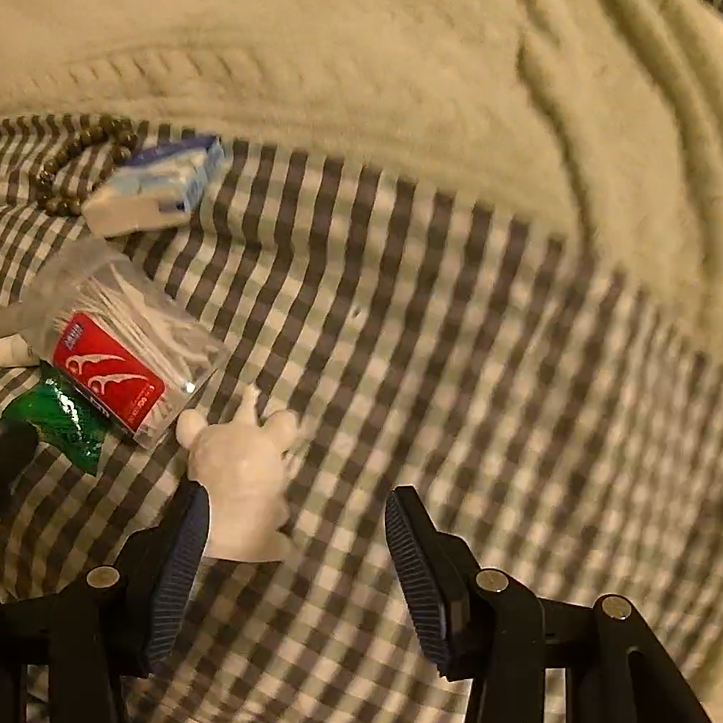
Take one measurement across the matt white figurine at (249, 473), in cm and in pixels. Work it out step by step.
Real span ≈ 4.2 cm
Opposite edges: (187, 470), (289, 476)
Span in the image = √((289 − 187)² + (476 − 470)²) = 102 px
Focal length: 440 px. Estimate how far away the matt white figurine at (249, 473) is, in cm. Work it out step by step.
Depth = focal length × real span ÷ span in the image = 440 × 4.2 ÷ 102 = 18.1 cm
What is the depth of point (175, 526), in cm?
9.3
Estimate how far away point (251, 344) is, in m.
0.204
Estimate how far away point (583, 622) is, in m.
0.064
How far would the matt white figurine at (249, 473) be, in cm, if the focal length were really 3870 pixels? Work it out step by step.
Depth = focal length × real span ÷ span in the image = 3870 × 4.2 ÷ 102 = 159.4 cm
